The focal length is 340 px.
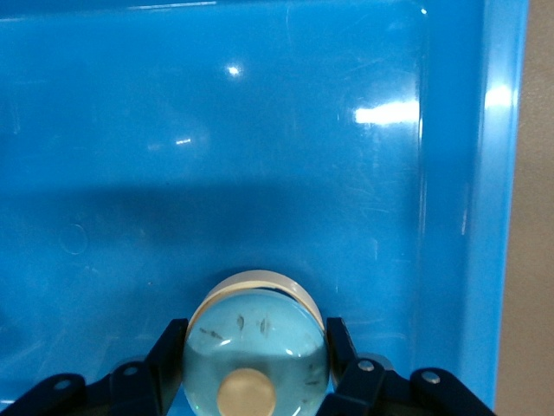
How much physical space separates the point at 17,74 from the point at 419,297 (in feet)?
0.724

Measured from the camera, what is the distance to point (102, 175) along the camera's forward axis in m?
0.165

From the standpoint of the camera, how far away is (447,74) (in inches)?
5.17

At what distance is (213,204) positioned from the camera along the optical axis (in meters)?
0.162

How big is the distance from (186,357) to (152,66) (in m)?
0.128

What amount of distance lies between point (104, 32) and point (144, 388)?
0.499 ft

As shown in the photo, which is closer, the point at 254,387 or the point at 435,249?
the point at 254,387

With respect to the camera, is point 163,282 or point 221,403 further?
point 163,282

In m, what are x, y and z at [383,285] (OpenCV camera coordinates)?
(0.049, 0.036, 0.159)

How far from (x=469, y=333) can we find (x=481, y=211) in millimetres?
48

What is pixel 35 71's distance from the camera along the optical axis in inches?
6.32

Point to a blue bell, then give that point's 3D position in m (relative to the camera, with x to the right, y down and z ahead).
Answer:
(256, 347), at (-0.008, 0.047, 0.114)

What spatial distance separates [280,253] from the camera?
163 millimetres

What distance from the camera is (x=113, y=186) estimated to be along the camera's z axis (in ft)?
0.544

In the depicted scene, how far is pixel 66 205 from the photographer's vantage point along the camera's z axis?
0.557 ft

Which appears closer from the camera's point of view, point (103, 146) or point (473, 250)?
point (473, 250)

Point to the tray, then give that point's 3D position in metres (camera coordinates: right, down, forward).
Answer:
[260,156], at (-0.009, -0.025, 0.156)

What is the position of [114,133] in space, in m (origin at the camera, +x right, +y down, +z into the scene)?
(-0.080, -0.037, 0.161)

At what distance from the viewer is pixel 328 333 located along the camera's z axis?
141mm
